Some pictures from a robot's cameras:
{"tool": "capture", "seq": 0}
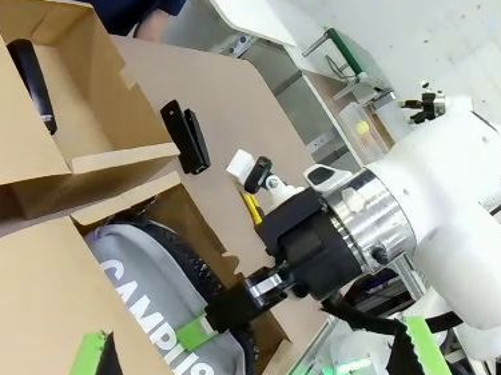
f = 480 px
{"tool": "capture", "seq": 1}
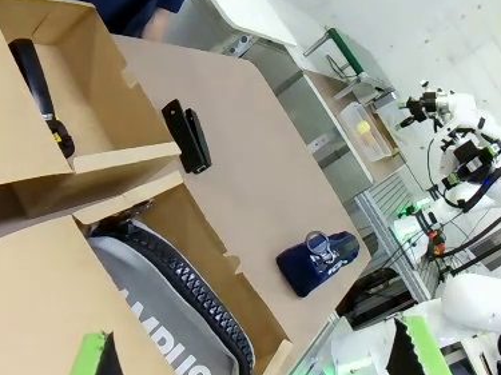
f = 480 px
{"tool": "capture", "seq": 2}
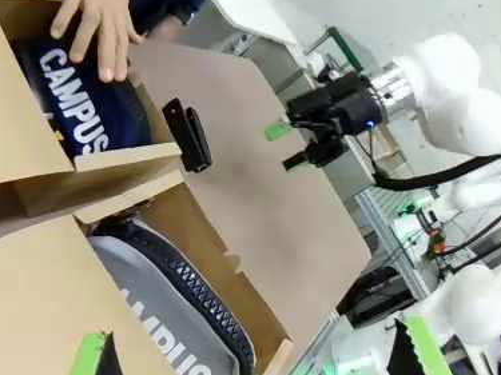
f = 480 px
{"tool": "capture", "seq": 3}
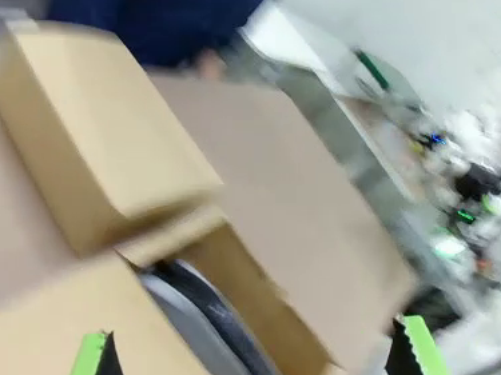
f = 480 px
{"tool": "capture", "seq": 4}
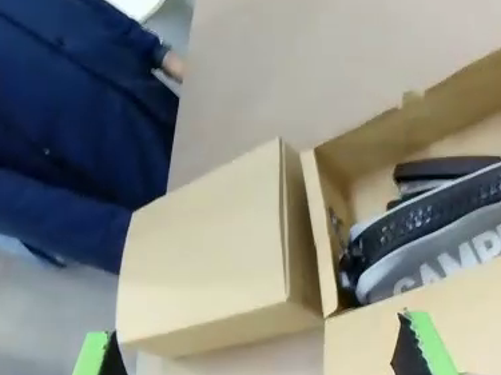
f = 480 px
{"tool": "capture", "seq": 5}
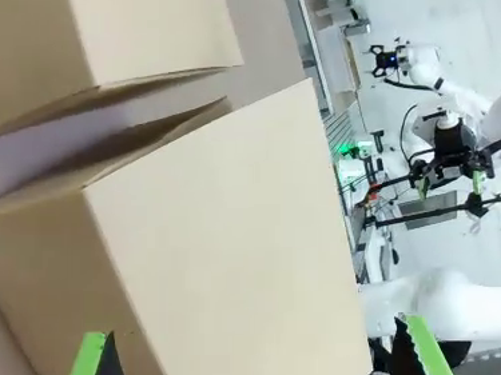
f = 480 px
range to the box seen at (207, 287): 23.2 cm
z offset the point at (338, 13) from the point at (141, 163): 215.0 cm
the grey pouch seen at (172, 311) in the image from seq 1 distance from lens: 38.8 cm
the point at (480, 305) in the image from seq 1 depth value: 82.7 cm
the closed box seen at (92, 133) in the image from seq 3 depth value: 46.5 cm
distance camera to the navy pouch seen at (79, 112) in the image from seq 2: 50.8 cm
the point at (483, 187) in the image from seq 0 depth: 41.3 cm
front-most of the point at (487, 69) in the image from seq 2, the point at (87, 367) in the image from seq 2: the point at (87, 367) in the image from seq 2
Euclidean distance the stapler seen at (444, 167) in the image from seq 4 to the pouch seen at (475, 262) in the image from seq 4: 12.0 cm
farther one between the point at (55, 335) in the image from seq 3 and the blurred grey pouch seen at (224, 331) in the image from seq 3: the blurred grey pouch seen at (224, 331) in the image from seq 3
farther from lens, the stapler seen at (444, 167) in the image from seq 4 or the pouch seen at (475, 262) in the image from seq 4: the stapler
